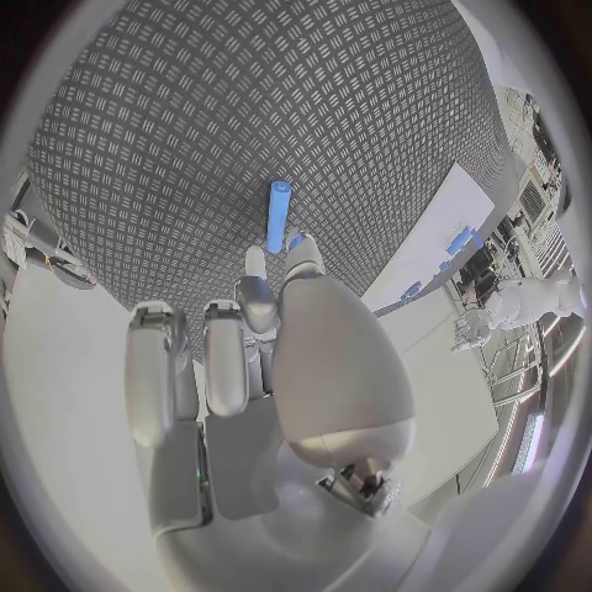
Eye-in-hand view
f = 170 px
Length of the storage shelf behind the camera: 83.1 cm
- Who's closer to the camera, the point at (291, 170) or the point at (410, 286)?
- The point at (291, 170).
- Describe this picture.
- A fisheye view from a robot's wrist shows its pale, jointed fingers near a blue cylinder on a dark patterned surface, with more blue pieces on a white area to the right and lab equipment beyond.
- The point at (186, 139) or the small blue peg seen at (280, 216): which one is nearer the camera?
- The point at (186, 139).
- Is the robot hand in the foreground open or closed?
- Partly open
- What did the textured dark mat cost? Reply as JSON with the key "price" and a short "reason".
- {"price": null, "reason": "The photo doesn't show what the mat cost, so I can't tell."}
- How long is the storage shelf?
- The storage shelf is 83.1 cm long.
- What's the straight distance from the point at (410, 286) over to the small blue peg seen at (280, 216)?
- About 47.3 centimeters.
